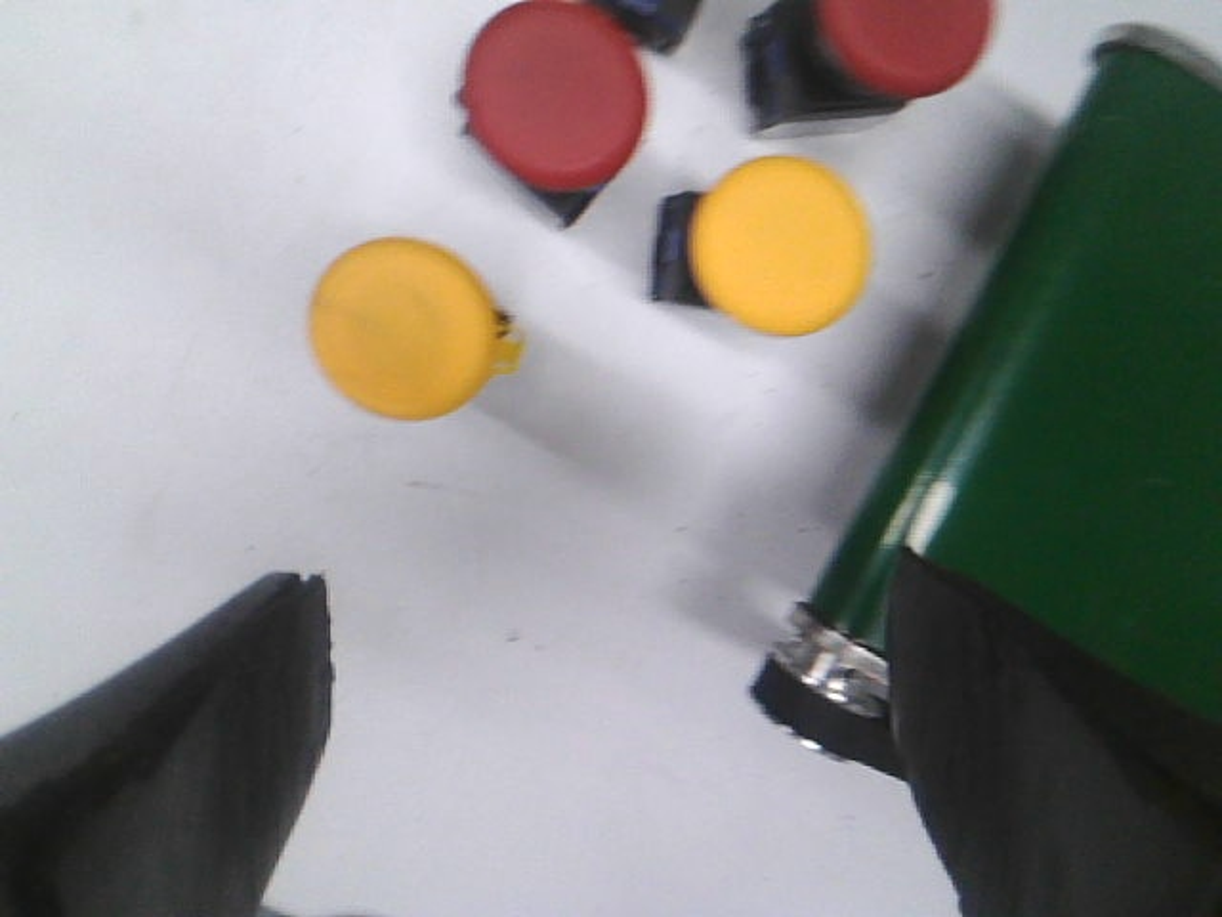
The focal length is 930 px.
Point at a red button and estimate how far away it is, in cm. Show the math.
Pixel: (554, 85)
Opposite edges: (461, 95), (644, 95)
Size in the image = 644 - 461 = 183 px
Actual size ≈ 3.7 cm
Distance = focal length * actual size / size in the image = 930 * 3.7 / 183 = 18.8 cm
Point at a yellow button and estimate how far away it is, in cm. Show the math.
Pixel: (778, 243)
Opposite edges: (690, 245), (869, 245)
Size in the image = 869 - 690 = 179 px
Actual size ≈ 3.8 cm
Distance = focal length * actual size / size in the image = 930 * 3.8 / 179 = 19.7 cm
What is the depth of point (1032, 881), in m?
0.08
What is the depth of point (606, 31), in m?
0.19
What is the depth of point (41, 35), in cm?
24.4
